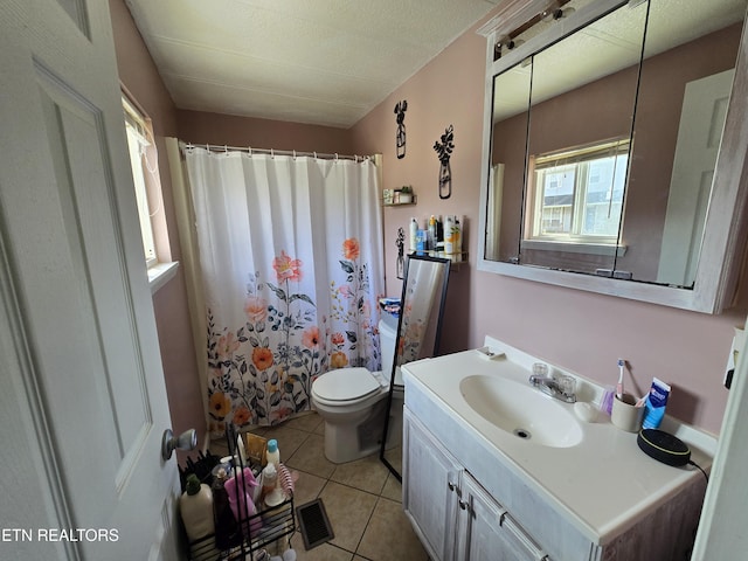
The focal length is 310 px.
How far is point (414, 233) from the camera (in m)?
1.896
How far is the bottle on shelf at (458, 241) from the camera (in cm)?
158.9
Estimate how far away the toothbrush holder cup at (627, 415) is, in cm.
93.3
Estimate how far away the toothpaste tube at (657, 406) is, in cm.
88.4
